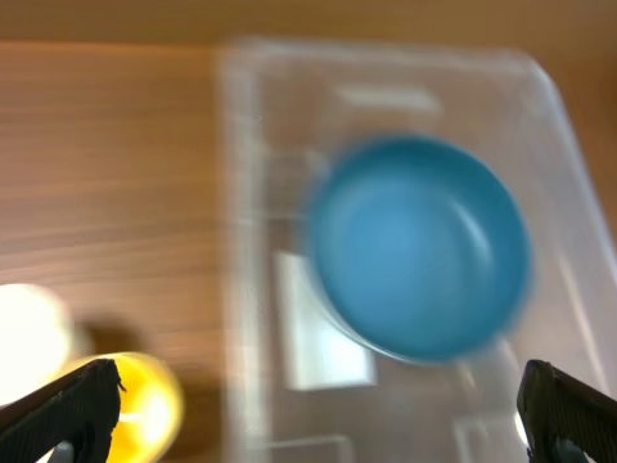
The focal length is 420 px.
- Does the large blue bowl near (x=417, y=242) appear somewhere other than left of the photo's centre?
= yes
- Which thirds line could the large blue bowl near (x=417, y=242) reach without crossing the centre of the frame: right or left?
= right
